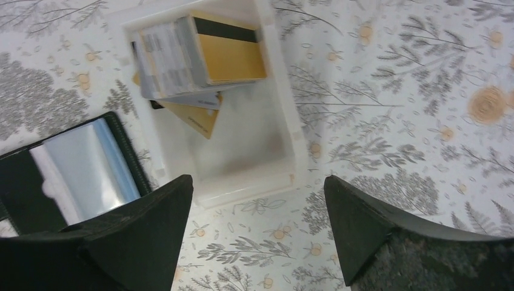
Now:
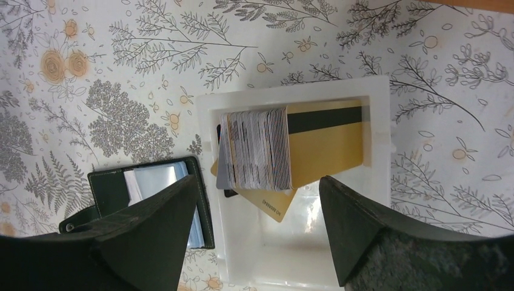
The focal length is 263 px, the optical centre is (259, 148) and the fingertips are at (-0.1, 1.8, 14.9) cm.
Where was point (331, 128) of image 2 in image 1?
[233, 40]
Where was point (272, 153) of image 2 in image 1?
[187, 55]
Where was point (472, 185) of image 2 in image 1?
[345, 78]
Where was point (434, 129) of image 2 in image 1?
[311, 40]
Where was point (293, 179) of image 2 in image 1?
[211, 74]
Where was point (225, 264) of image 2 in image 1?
[164, 173]
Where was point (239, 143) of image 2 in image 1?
[156, 54]
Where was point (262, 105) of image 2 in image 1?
[168, 16]
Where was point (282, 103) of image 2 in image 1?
[185, 12]
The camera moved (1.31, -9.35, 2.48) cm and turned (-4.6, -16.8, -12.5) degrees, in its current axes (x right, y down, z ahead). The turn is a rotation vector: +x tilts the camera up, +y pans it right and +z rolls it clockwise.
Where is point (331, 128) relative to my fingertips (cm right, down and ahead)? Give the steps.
In image 1: (233, 40)
Lens distortion: small
With the camera's turn undone = (233, 40) rotated by (4.6, 16.8, 12.5) degrees = (339, 16)
Parallax in y = 16 - 128 = -112 px
Pixels from centre = 16 - 148 = -132 px
Depth = (focal length * move down - pixels from centre * move ahead) / parallax = (263 * (-9.35) - (-132) * 2.48) / (-112) = (-2459.05 - (-327.36)) / (-112) = -2131.69 / (-112) = 19.0 cm
Right of the camera = (x - centre x) * depth / focal length = (331 - 259) * 19.0 / 263 = 5.2 cm
Down from the camera = (y - centre y) * depth / focal length = (128 - 148) * 19.0 / 263 = -1.4 cm
From the fingertips = (right, down, depth) - fingertips = (5.2, -1.4, 19.0) - (-0.1, 1.8, 14.9) = (5.3, -3.2, 4.1) cm
Is that point where the fingertips would close? no
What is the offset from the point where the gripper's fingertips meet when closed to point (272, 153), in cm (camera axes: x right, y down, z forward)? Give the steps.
In image 1: (187, 55)
Lens distortion: small
With the camera's turn undone = (187, 55) rotated by (4.6, 16.8, 12.5) degrees = (288, 28)
Parallax in y = 28 - 153 = -125 px
Pixels from centre = 28 - 148 = -120 px
Depth = (focal length * move down - pixels from centre * move ahead) / parallax = (263 * (-9.35) - (-120) * 2.48) / (-125) = (-2459.05 - (-297.6)) / (-125) = -2161.45 / (-125) = 17.3 cm
Right of the camera = (x - centre x) * depth / focal length = (272 - 259) * 17.3 / 263 = 0.9 cm
Down from the camera = (y - centre y) * depth / focal length = (153 - 148) * 17.3 / 263 = 0.3 cm
From the fingertips = (right, down, depth) - fingertips = (0.9, 0.3, 17.3) - (-0.1, 1.8, 14.9) = (1.0, -1.5, 2.4) cm
Is that point where the fingertips would close? no
